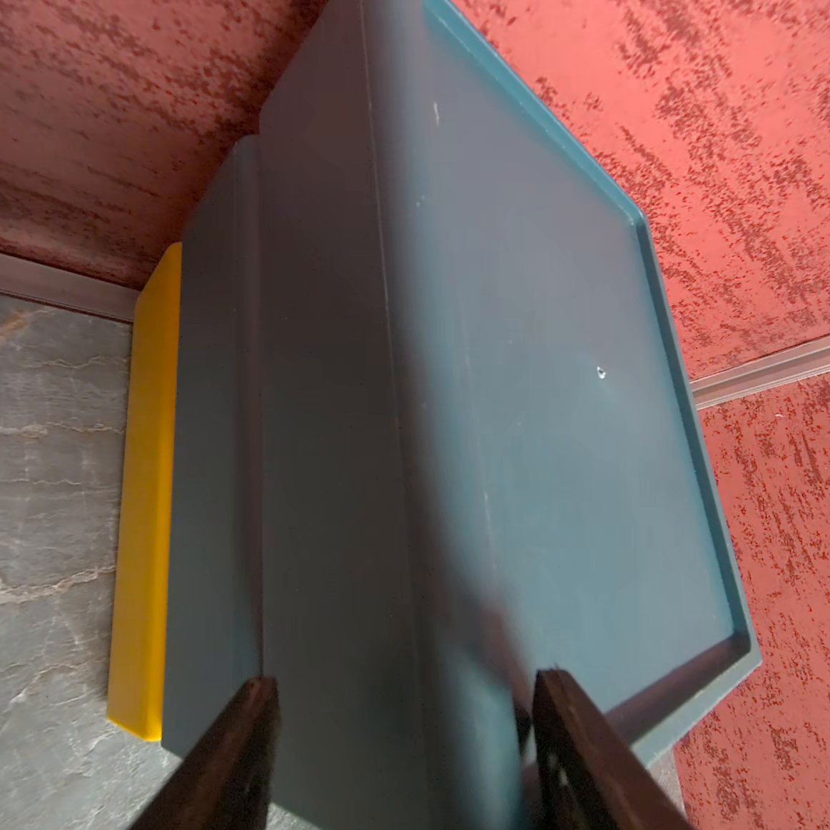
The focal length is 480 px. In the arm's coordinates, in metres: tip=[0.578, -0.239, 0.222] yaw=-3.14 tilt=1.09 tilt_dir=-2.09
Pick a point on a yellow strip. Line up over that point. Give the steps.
Yellow strip: pixel (138, 715)
Spot straight below the gripper: (407, 696)
Error right in the picture ~ -0.004 m
Error up in the picture ~ -0.014 m
Picture right, in the arm's axes = (cos(yaw), sin(yaw)) = (cos(-3.14), sin(-3.14)) = (-1.000, -0.002)
Picture up, in the arm's axes = (-sin(yaw), cos(yaw)) = (0.002, -1.000)
Move = error right * picture right + error up * picture up = -0.004 * (-1.000, -0.002) + (-0.014) * (0.002, -1.000) = (0.004, 0.014) m
Goal = tip + move = (0.578, -0.239) + (0.004, 0.014) = (0.582, -0.225) m
Length of the move = sqrt(0.004**2 + 0.014**2) = 0.015 m
Lined up already (within 0.02 m)? 0.015 < 0.02, so yes
